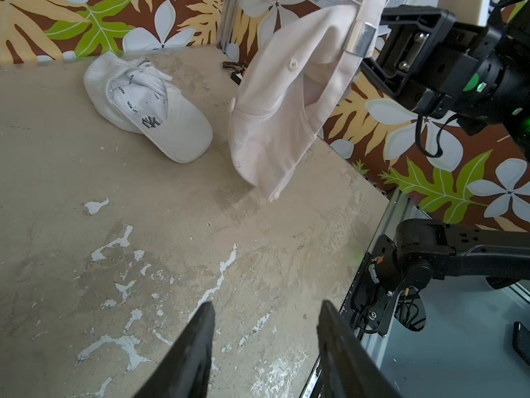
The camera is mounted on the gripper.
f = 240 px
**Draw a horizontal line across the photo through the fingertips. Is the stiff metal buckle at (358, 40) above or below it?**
In the photo, the stiff metal buckle at (358, 40) is above the fingertips.

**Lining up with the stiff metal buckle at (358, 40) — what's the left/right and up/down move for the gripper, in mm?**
Needs 70 millimetres to the right and 95 millimetres up to point at the stiff metal buckle at (358, 40).

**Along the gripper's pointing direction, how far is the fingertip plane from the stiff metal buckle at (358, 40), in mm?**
About 150 millimetres.

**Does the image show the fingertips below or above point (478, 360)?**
The fingertips appear above point (478, 360) in the image.

